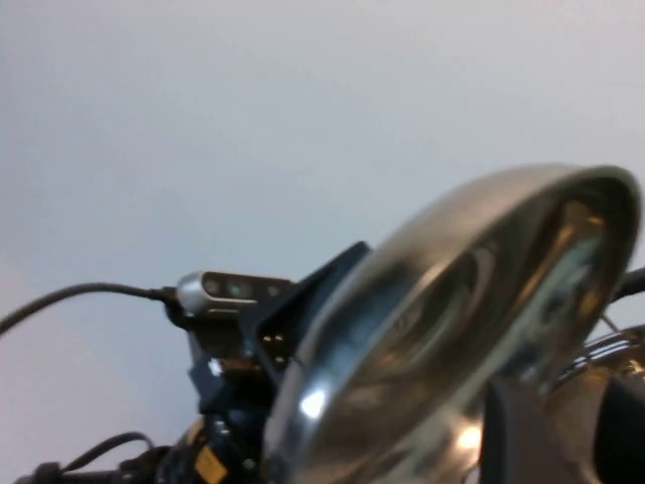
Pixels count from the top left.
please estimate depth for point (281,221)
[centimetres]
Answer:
73.2 centimetres
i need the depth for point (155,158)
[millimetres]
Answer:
735 millimetres
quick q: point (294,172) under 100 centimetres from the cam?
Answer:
Yes
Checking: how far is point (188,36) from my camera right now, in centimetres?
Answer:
66.7 centimetres
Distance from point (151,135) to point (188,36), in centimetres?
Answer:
12.5 centimetres
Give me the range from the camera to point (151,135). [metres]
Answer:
0.724 metres
